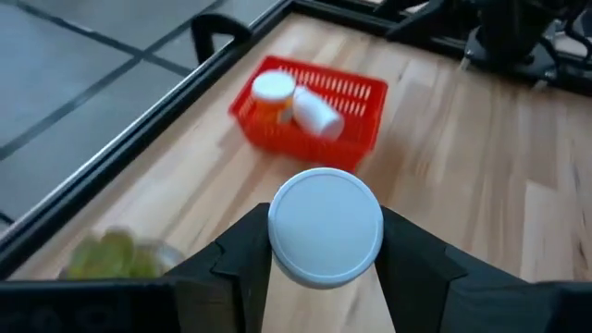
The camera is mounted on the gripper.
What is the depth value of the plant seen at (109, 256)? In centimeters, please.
19.4cm
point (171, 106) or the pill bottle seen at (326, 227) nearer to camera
the pill bottle seen at (326, 227)
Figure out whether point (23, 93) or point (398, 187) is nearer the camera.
point (398, 187)
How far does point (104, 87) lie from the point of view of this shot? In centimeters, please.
167.6cm
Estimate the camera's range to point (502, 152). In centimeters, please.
36.3cm
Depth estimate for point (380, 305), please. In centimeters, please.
25.5cm
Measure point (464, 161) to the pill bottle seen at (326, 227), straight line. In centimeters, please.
32.2cm
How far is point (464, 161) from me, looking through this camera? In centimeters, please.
35.3cm
